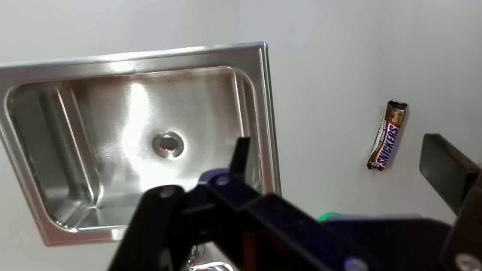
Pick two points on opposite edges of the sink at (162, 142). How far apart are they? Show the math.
Real span ≈ 48.1 cm
Edge pixels: (7, 157), (276, 132)
Span in pixels = √((276 − 7)² + (157 − 132)²) = 270 px
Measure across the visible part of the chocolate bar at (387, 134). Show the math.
Real span ≈ 12.2 cm
Edge pixels: (376, 168), (398, 102)
Span in pixels = √((398 − 376)² + (168 − 102)²) = 70 px
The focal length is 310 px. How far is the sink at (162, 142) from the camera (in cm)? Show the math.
Distance from the camera = focal length × real span / span in pixels = 310 × 48.1 / 270 = 55.2 cm
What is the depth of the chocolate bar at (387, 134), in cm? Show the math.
Distance from the camera = focal length × real span / span in pixels = 310 × 12.2 / 70 = 54.0 cm
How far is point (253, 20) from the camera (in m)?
0.494
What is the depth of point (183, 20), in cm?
49.5
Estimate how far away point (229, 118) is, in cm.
63.2
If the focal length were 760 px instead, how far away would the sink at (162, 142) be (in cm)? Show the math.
Distance from the camera = focal length × real span / span in pixels = 760 × 48.1 / 270 = 135.4 cm
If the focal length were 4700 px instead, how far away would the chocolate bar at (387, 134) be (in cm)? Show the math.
Distance from the camera = focal length × real span / span in pixels = 4700 × 12.2 / 70 = 819.1 cm
